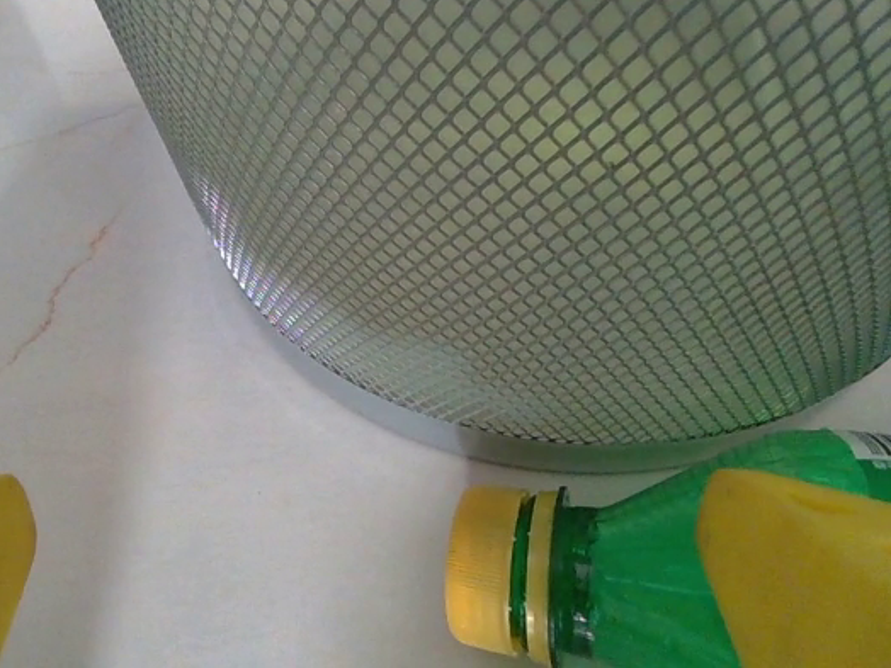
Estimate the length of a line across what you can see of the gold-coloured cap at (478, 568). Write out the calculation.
True size: about 1.1 cm
Edge pixels: (448, 567), (509, 571)
Size in the image = sqrt((509 - 448)^2 + (571 - 567)^2) = 61 px
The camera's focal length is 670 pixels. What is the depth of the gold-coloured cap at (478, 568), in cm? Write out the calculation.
Distance from the camera = focal length * true size / size in the image = 670 * 1.1 / 61 = 12.1 cm
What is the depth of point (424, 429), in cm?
15.7
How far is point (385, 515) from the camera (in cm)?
15.3
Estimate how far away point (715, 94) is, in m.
0.07
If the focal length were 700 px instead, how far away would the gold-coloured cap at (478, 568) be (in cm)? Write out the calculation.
Distance from the camera = focal length * true size / size in the image = 700 * 1.1 / 61 = 12.6 cm
